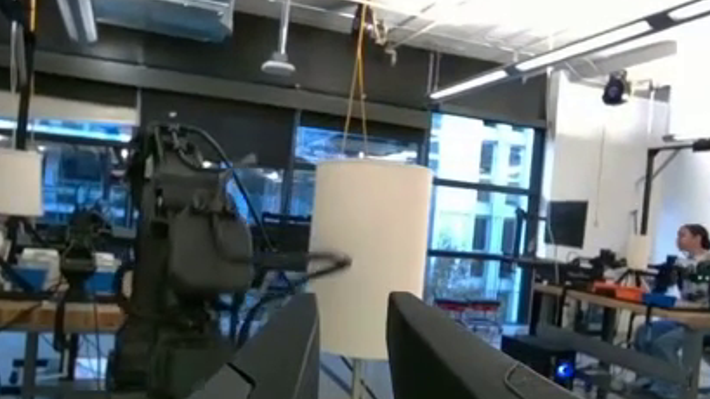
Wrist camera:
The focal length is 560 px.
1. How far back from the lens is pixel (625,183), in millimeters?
Roughly 5371 mm from the viewpoint.
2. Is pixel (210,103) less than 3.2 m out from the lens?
No
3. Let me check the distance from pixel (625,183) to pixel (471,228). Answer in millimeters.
Estimated: 1434 mm.
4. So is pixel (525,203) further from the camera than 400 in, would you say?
No
